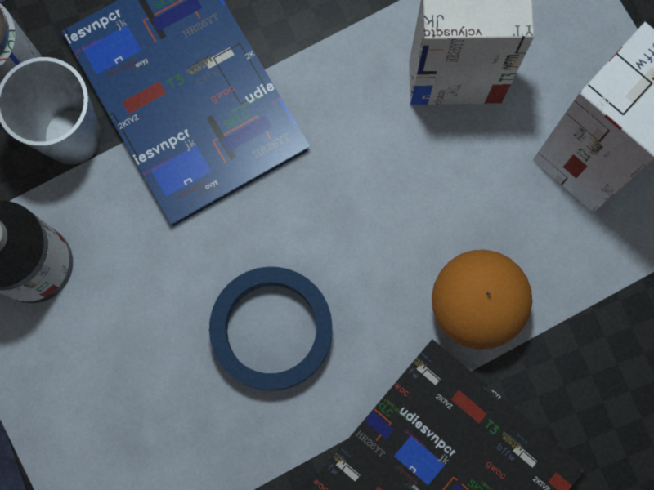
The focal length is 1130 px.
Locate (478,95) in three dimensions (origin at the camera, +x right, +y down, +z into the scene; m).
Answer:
(0.130, -0.128, 0.976)

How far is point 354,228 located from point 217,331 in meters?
0.15

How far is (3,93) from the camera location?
89.9 centimetres

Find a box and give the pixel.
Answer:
(468,50)

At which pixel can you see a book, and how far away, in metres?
(185, 99), 0.989 metres

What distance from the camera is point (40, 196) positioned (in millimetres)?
988

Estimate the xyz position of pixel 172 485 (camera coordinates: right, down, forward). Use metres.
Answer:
(-0.128, 0.200, 0.945)

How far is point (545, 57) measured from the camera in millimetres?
1006

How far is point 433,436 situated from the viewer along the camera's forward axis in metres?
0.94

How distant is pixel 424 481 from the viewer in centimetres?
93.0

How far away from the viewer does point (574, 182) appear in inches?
37.62

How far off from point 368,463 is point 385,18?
1.283 ft

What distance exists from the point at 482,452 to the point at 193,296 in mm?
277

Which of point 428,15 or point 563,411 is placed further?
point 563,411

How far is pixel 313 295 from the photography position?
0.95m

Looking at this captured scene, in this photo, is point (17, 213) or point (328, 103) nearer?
point (17, 213)

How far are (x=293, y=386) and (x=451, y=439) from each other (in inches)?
5.48

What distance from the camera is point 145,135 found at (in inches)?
38.73

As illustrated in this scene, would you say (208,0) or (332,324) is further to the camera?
(208,0)
